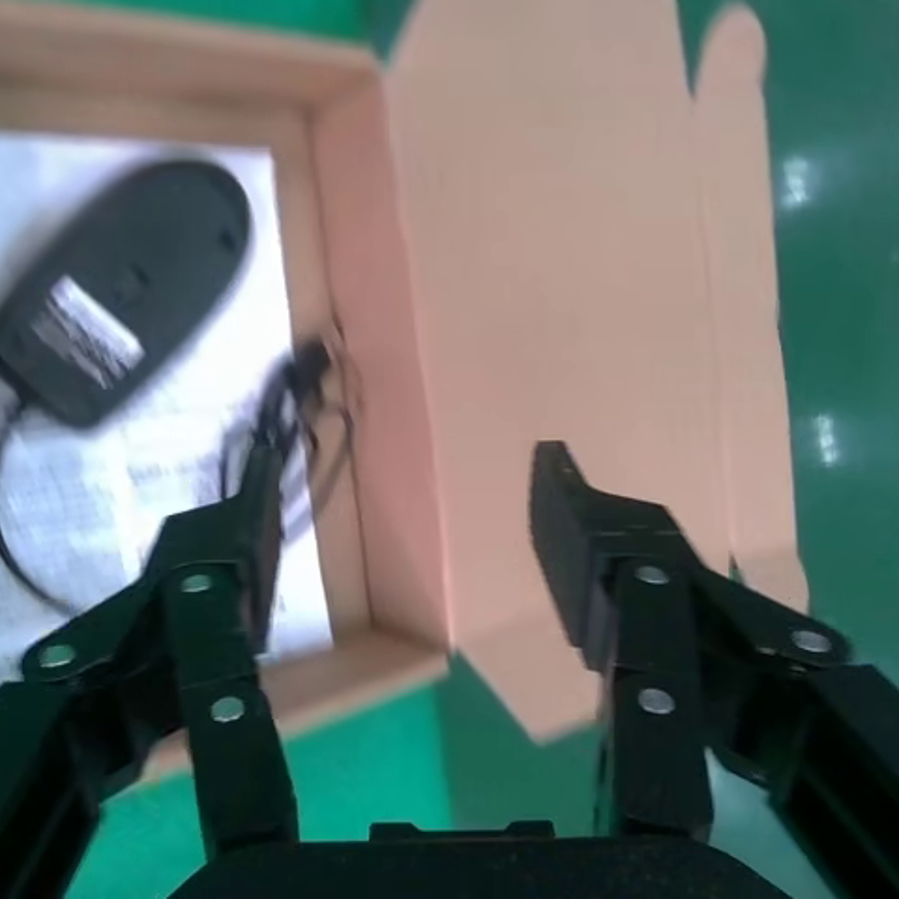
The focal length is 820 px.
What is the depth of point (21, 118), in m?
0.290
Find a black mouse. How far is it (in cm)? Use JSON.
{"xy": [113, 298], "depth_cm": 29.2}
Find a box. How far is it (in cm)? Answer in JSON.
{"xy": [527, 195], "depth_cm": 34.0}
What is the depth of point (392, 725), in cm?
37.4
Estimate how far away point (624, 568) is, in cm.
11.9
